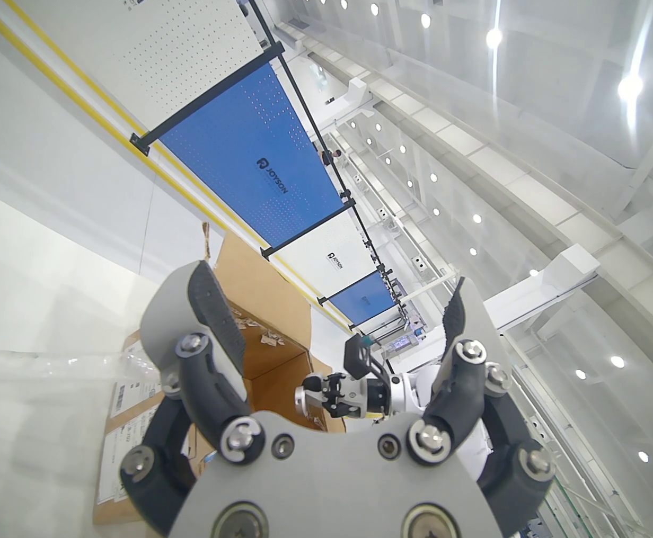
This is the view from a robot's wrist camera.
Q: What's the 3D distance the white shipping sticker at (133,401) to the spot at (235,213), in feet?
A: About 7.4 ft
Q: Guess how far the spot at (235,213) is from the lens. Measure in feet.
A: About 7.8 ft
Q: What is the depth value of the white shipping sticker at (133,401), in feet?
A: About 1.0 ft
Q: What is the distance between the camera and the spot at (191,1), in feet?
A: About 4.3 ft
Q: What depth would a depth sensor at the camera report for the spot at (293,137), in feet?
A: About 6.6 ft
